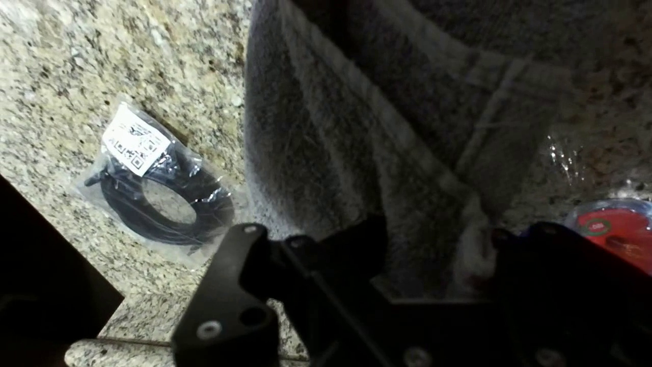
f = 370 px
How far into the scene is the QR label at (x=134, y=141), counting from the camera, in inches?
13.8
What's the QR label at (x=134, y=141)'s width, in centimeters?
5.3
